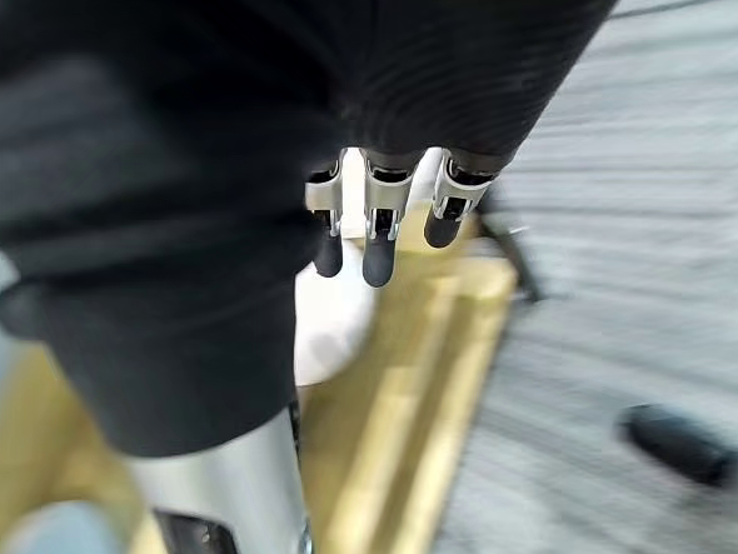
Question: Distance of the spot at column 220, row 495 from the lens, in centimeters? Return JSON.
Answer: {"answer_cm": 5.5}

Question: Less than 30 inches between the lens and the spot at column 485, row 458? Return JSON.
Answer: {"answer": true}

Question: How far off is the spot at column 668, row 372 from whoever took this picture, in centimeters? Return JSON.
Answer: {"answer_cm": 47.7}

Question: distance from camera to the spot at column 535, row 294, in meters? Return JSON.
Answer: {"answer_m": 0.580}

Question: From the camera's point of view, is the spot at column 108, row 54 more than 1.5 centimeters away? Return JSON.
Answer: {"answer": true}

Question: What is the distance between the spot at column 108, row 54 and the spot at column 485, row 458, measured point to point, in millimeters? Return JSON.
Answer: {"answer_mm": 610}

